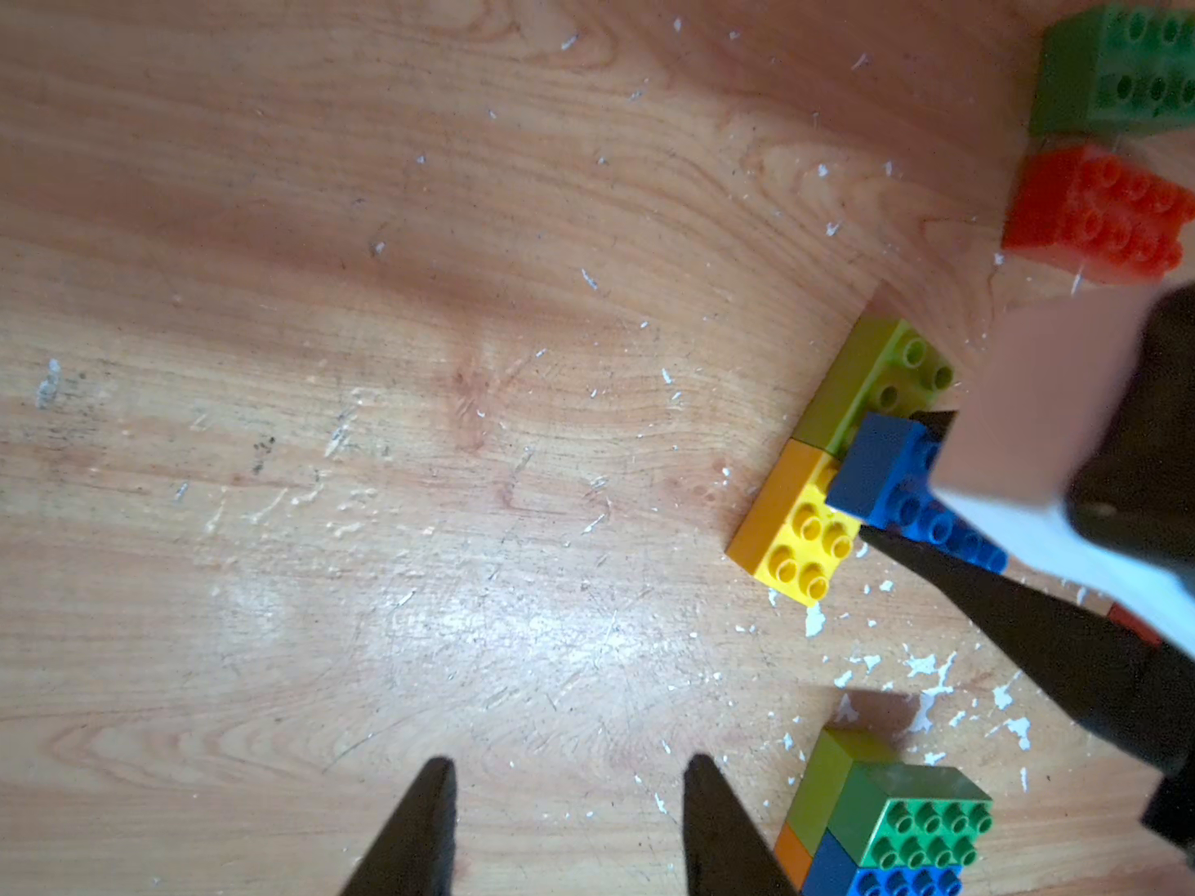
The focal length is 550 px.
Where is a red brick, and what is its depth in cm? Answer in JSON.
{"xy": [1100, 213], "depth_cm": 19.5}
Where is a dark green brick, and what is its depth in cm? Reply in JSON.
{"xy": [1134, 68], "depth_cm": 18.3}
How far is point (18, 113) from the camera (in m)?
0.123
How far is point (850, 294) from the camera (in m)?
0.197
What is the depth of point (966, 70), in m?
0.188
